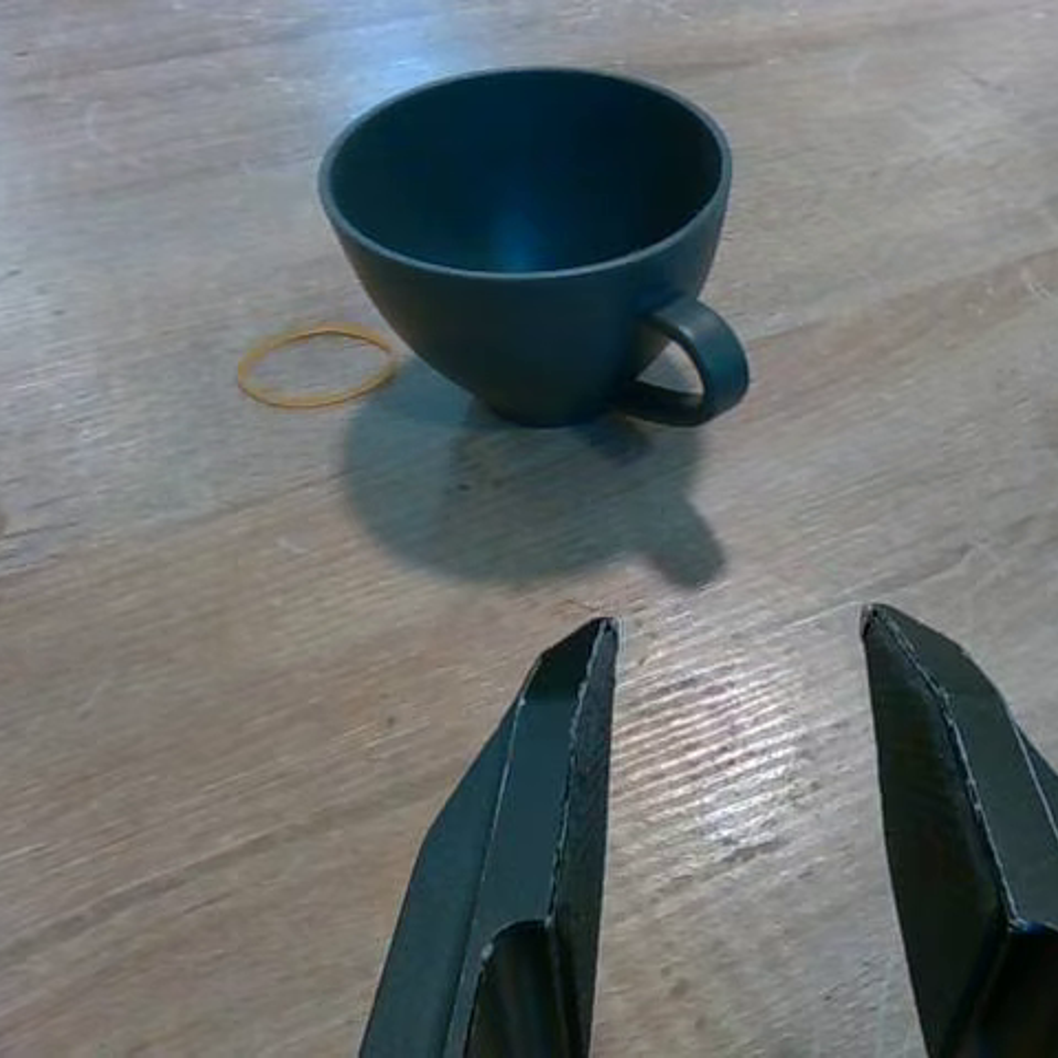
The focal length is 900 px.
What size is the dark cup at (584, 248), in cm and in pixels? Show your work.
True size ≈ 8.1 cm
Opposite edges: (352, 266), (717, 238)
Size in the image = sqrt((717 - 352)^2 + (266 - 238)^2) = 366 px
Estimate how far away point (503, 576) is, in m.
0.21
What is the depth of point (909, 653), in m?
0.09
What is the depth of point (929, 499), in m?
0.23
